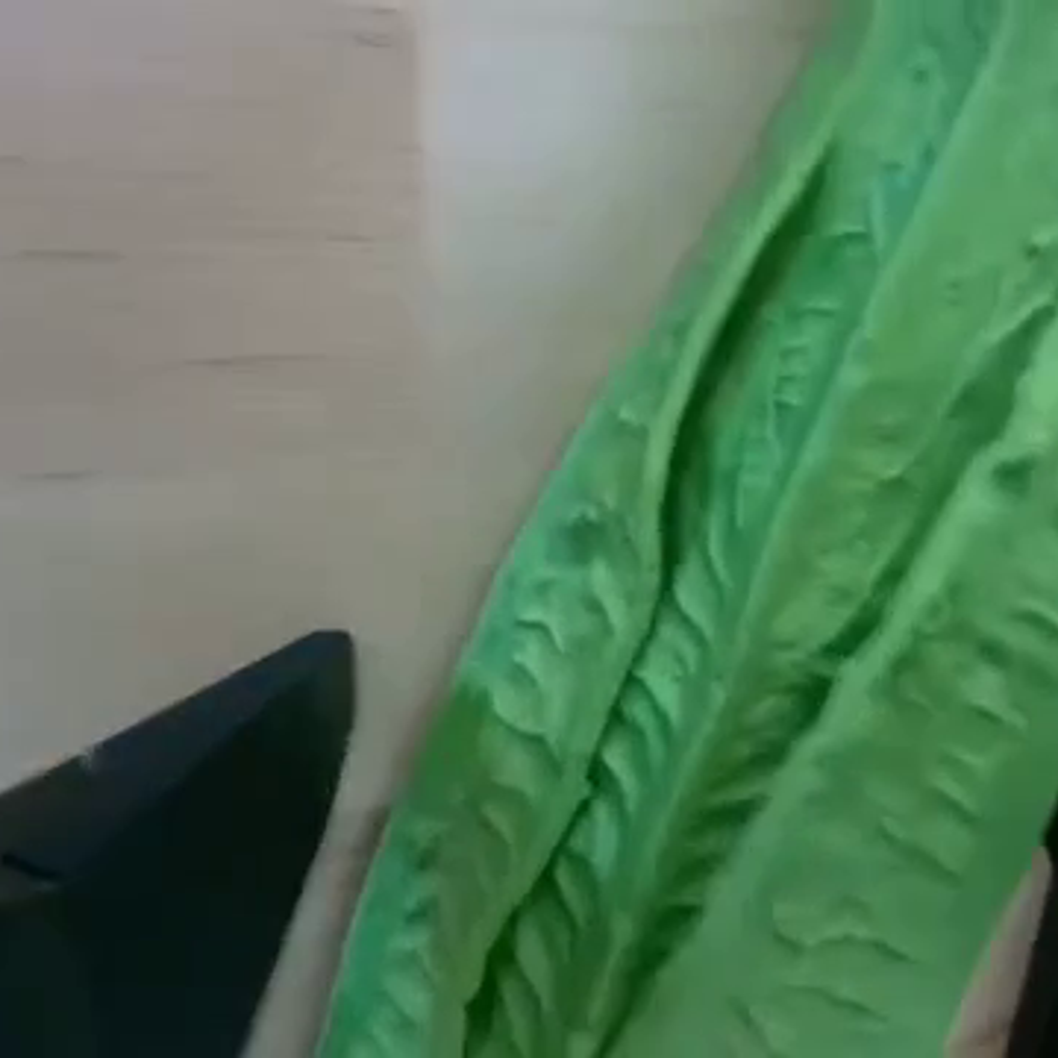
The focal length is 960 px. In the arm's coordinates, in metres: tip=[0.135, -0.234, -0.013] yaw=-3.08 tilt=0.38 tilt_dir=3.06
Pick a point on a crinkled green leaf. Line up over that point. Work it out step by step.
Crinkled green leaf: at (847, 589)
Where the gripper would land: (695, 692)
Error right in the picture ≈ 0.011 m
Error up in the picture ≈ 0.017 m
Picture right, in the arm's axes = (cos(yaw), sin(yaw)) = (cos(-3.08), sin(-3.08)) = (-0.998, -0.062)
Picture up, in the arm's axes = (-sin(yaw), cos(yaw)) = (0.062, -0.998)
Move = error right × picture right + error up × picture up = 0.011 × (-0.998, -0.062) + 0.017 × (0.062, -0.998) = (-0.010, -0.018) m
Goal = tip + move = (0.135, -0.234) + (-0.010, -0.018) = (0.125, -0.252) m
Length of the move = √((-0.010)² + (-0.018)²) = 0.021 m
Lined up already (within 0.02 m)? 0.021 ≥ 0.02, so no
